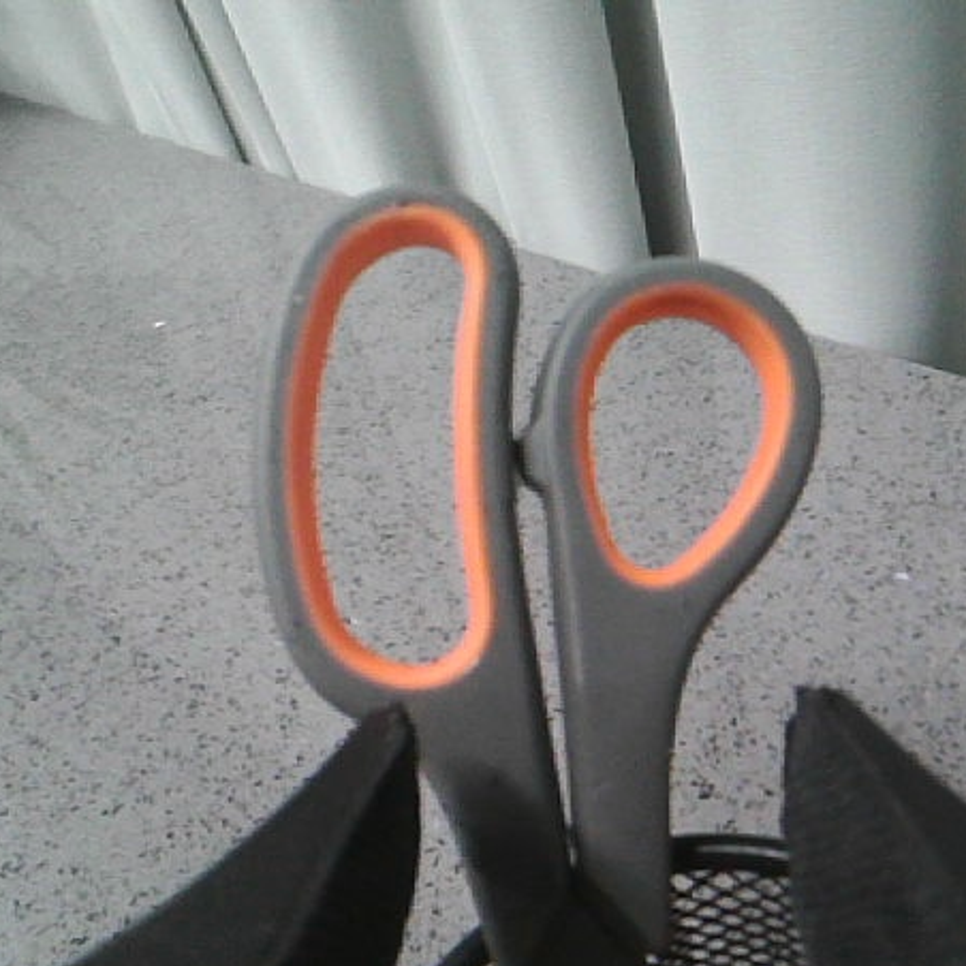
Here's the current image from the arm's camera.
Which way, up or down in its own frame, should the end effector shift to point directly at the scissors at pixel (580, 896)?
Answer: Move down.
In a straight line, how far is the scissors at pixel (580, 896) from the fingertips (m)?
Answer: 0.025 metres in a straight line.
